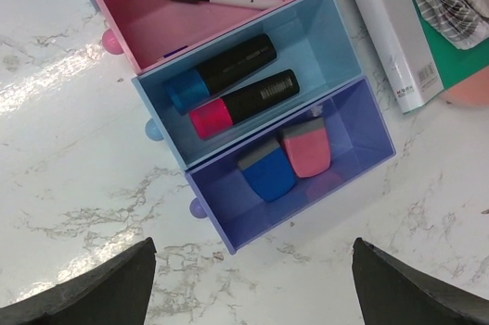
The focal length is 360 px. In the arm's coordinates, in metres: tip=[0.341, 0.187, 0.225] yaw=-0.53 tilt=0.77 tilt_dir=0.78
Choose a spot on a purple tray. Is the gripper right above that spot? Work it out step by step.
Purple tray: pixel (241, 217)
Going straight down, the gripper lands at: (210, 206)
Gap right in the picture ≈ 0.038 m
Gap up in the picture ≈ -0.022 m
Picture right, in the arm's axes = (cos(yaw), sin(yaw)) = (cos(-0.53), sin(-0.53)) = (0.863, -0.506)
Picture up, in the arm's axes = (-sin(yaw), cos(yaw)) = (0.506, 0.863)
Move = gap right * picture right + gap up * picture up = 0.038 * (0.863, -0.506) + (-0.022) * (0.506, 0.863) = (0.022, -0.038) m
Goal = tip + move = (0.341, 0.187) + (0.022, -0.038) = (0.363, 0.149) m
Length of the move = sqrt(0.022^2 + (-0.038)^2) = 0.044 m
Lined up (within 0.02 m)? 0.044 >= 0.02, so no
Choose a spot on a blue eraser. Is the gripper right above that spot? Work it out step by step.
Blue eraser: pixel (265, 167)
Going straight down, the gripper lands at: (210, 206)
Gap right in the picture ≈ 0.058 m
Gap up in the picture ≈ 0.027 m
Picture right, in the arm's axes = (cos(yaw), sin(yaw)) = (cos(-0.53), sin(-0.53)) = (0.863, -0.506)
Picture up, in the arm's axes = (-sin(yaw), cos(yaw)) = (0.506, 0.863)
Move = gap right * picture right + gap up * picture up = 0.058 * (0.863, -0.506) + 0.027 * (0.506, 0.863) = (0.064, -0.006) m
Goal = tip + move = (0.341, 0.187) + (0.064, -0.006) = (0.405, 0.181) m
Length of the move = sqrt(0.064^2 + (-0.006)^2) = 0.064 m
Lined up (within 0.02 m)? 0.064 >= 0.02, so no
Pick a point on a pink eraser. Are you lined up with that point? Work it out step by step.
Pink eraser: pixel (307, 147)
Going straight down, the gripper lands at: (210, 206)
Gap right in the picture ≈ 0.099 m
Gap up in the picture ≈ 0.045 m
Picture right, in the arm's axes = (cos(yaw), sin(yaw)) = (cos(-0.53), sin(-0.53)) = (0.863, -0.506)
Picture up, in the arm's axes = (-sin(yaw), cos(yaw)) = (0.506, 0.863)
Move = gap right * picture right + gap up * picture up = 0.099 * (0.863, -0.506) + 0.045 * (0.506, 0.863) = (0.108, -0.011) m
Goal = tip + move = (0.341, 0.187) + (0.108, -0.011) = (0.449, 0.176) m
Length of the move = sqrt(0.108^2 + (-0.011)^2) = 0.109 m
Lined up (within 0.02 m)? 0.109 >= 0.02, so no
